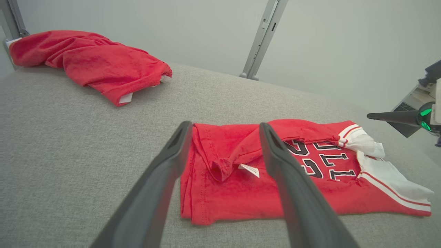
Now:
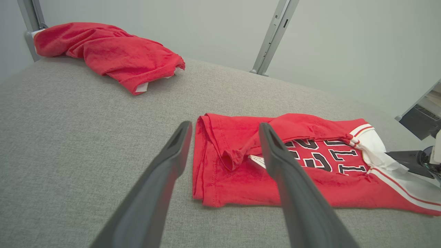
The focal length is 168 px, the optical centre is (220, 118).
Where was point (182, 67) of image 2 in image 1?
[169, 75]
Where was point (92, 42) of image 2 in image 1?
[72, 52]
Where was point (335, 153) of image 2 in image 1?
[326, 158]
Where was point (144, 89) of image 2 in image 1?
[129, 100]
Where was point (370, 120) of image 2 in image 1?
[358, 121]
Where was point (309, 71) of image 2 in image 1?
[298, 73]
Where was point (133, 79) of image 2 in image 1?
[116, 90]
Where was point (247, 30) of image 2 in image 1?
[235, 34]
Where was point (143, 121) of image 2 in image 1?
[127, 134]
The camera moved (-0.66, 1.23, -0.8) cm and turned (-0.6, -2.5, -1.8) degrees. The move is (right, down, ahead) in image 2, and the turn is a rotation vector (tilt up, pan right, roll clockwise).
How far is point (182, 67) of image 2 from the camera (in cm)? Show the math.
In image 1: (169, 75)
Lens distortion: small
With the camera's turn undone = (169, 75) rotated by (0.6, 2.5, 1.8) degrees = (178, 72)
Parallax in y = 72 - 67 = 5 px, too small to triangulate
Depth by eye ~ 34.8 cm
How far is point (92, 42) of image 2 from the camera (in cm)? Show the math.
In image 1: (72, 52)
Lens distortion: too large to triangulate
Depth by eye ~ 27.6 cm
